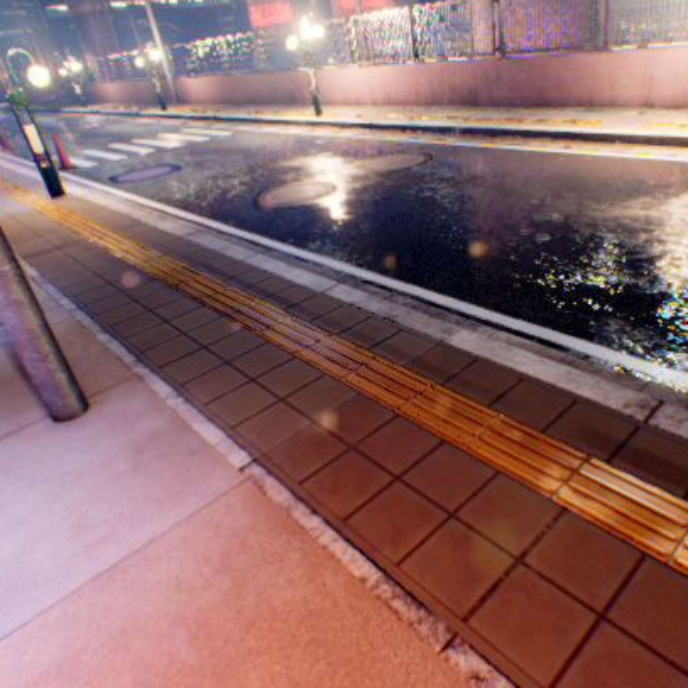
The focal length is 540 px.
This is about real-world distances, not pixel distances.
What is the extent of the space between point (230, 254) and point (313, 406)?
10.1 ft

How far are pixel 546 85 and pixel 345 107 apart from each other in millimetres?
6840

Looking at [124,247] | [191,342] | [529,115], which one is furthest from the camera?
[529,115]

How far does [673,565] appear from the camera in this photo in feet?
6.23

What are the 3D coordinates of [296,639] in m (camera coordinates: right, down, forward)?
(-0.15, 1.05, 2.01)

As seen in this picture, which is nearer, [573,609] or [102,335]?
[573,609]

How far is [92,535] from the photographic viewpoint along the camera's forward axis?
2677 mm

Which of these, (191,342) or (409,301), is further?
(409,301)

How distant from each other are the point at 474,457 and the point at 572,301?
7.05ft

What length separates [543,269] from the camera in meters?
4.73

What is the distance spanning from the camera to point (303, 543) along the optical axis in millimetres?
2370

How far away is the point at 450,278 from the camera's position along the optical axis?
491 centimetres

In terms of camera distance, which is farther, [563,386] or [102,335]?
[102,335]

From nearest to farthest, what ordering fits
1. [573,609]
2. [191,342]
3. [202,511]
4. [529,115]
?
[573,609] → [202,511] → [191,342] → [529,115]

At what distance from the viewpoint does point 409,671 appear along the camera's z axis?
182 centimetres

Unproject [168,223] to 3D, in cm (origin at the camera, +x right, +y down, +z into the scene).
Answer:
(-221, -157, 727)

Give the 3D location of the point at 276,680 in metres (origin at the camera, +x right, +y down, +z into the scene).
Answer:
(-0.21, 1.12, 1.90)

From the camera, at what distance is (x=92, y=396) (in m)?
3.77

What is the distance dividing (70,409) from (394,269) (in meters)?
3.00

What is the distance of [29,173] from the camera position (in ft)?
42.0

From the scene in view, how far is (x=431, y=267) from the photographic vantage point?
17.0 ft

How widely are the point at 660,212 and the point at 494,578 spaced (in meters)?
5.06

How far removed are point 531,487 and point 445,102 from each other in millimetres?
12647
